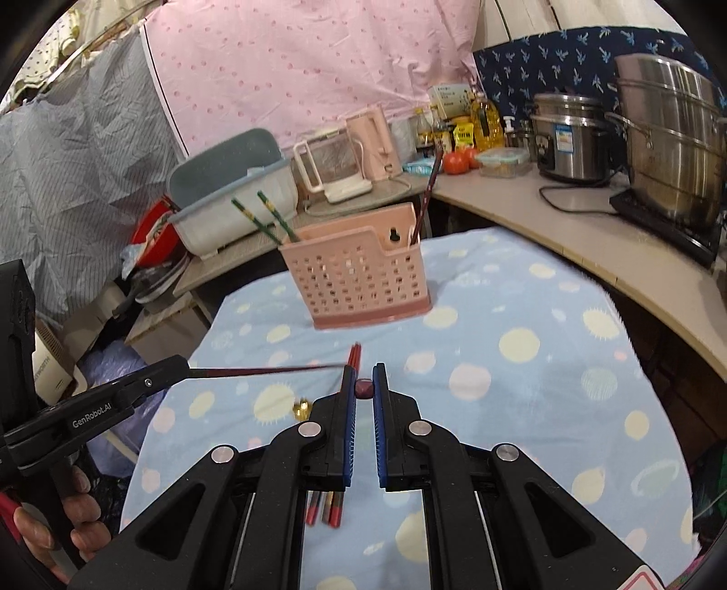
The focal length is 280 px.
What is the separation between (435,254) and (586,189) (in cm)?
51.1

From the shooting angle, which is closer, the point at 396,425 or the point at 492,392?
the point at 396,425

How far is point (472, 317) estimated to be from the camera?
36.6 centimetres

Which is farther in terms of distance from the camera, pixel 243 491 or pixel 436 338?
pixel 436 338

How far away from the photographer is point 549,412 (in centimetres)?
22.4

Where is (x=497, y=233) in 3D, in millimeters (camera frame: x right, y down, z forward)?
(279, -152, 536)

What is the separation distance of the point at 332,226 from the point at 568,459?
1.350ft

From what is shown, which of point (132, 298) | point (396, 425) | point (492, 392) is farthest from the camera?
point (132, 298)

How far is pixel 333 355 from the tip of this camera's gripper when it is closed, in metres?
0.264

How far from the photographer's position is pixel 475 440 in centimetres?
23.3

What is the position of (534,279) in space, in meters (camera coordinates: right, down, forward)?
(0.265, -0.040, 0.386)

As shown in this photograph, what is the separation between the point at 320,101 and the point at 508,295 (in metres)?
0.943

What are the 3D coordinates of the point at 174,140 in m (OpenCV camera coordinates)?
(-0.695, -0.599, 0.715)

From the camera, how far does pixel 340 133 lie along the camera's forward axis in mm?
721

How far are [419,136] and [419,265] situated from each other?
37.07 inches

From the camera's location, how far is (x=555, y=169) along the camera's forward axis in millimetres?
579

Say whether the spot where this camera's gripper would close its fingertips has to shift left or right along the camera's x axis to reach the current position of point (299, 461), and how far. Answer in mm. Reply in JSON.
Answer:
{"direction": "left", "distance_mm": 18}

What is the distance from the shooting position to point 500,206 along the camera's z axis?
558 millimetres

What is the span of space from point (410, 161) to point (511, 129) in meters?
0.468

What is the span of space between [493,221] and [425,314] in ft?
1.077

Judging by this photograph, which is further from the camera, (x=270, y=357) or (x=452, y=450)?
(x=270, y=357)

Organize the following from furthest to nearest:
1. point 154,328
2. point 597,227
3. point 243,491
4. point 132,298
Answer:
point 154,328 → point 132,298 → point 597,227 → point 243,491

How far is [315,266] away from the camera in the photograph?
37.3 cm

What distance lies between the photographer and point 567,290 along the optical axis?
13.59 inches

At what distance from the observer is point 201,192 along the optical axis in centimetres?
83.5

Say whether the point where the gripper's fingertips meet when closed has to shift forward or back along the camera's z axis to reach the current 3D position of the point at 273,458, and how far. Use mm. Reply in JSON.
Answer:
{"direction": "back", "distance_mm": 68}

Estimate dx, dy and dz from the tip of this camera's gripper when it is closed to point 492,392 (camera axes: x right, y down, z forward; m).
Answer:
(0.134, 0.056, 0.138)
